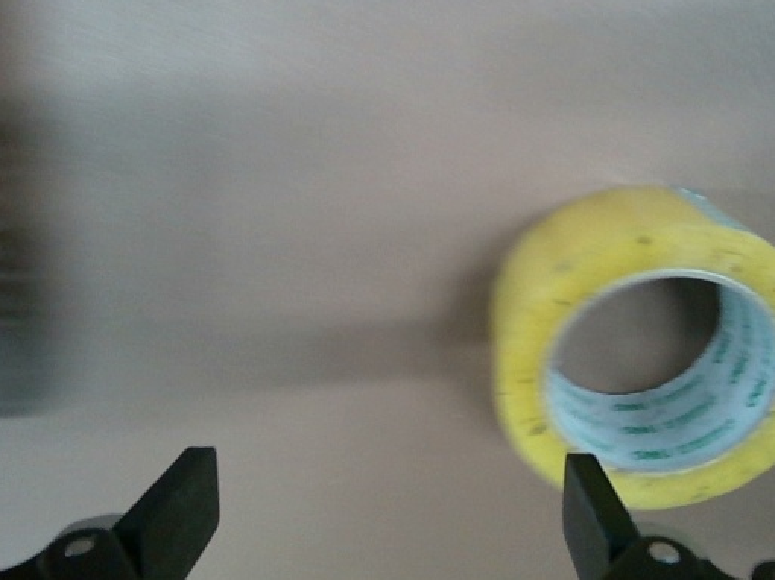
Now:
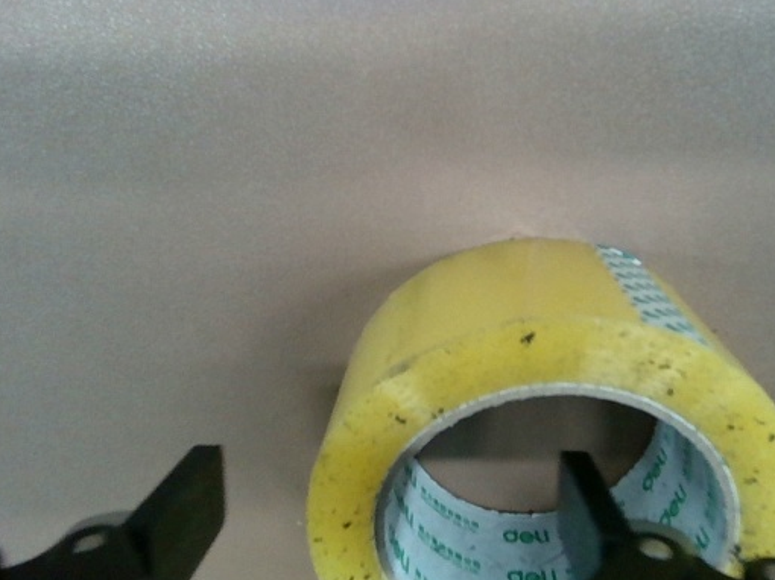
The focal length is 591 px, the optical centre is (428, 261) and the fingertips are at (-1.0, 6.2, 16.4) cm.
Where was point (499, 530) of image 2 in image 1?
[610, 404]
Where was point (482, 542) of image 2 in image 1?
[600, 411]
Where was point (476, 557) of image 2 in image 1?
[598, 419]
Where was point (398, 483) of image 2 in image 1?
[557, 355]
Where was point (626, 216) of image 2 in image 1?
[691, 164]
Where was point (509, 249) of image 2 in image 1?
[613, 192]
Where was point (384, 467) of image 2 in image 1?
[554, 336]
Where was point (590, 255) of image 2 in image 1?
[671, 192]
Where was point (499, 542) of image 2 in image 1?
[611, 411]
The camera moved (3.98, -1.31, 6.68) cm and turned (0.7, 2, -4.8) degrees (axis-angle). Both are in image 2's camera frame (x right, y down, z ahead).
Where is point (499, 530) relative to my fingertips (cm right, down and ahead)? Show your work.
In image 1: (610, 404)
Lens distortion: small
Without the rotation = (610, 404) rotated by (-0.7, -2, 4.8) degrees = (575, 424)
Parallax in y = 424 - 530 = -106 px
Pixels from centre = 424 - 261 = 163 px
Depth = (focal length * move down - pixels from centre * move ahead) / parallax = (591 * (-1.31) - 163 * 6.68) / (-106) = (-774.21 - 1088.84) / (-106) = -1863.05 / (-106) = 17.6 cm
Right of the camera = (x - centre x) * depth / focal length = (499 - 428) * 17.6 / 591 = 2.1 cm
Down from the camera = (y - centre y) * depth / focal length = (530 - 261) * 17.6 / 591 = 8.0 cm
Offset = (right, down, depth) - fingertips = (2.1, 8.0, 17.6) - (-1.0, 6.2, 16.4) = (3.1, 1.8, 1.2) cm
Would closing now pinch that exact spot? no
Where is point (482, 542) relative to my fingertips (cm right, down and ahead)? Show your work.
In image 1: (600, 411)
Lens distortion: small
Without the rotation = (600, 411) rotated by (-0.7, -2, 4.8) degrees = (565, 430)
Parallax in y = 430 - 542 = -112 px
Pixels from centre = 430 - 261 = 169 px
Depth = (focal length * move down - pixels from centre * move ahead) / parallax = (591 * (-1.31) - 169 * 6.68) / (-112) = (-774.21 - 1128.92) / (-112) = -1903.13 / (-112) = 17.0 cm
Right of the camera = (x - centre x) * depth / focal length = (482 - 428) * 17.0 / 591 = 1.6 cm
Down from the camera = (y - centre y) * depth / focal length = (542 - 261) * 17.0 / 591 = 8.1 cm
Offset = (right, down, depth) - fingertips = (1.6, 8.1, 17.0) - (-1.0, 6.2, 16.4) = (2.6, 1.9, 0.6) cm
Would closing now pinch that exact spot? no
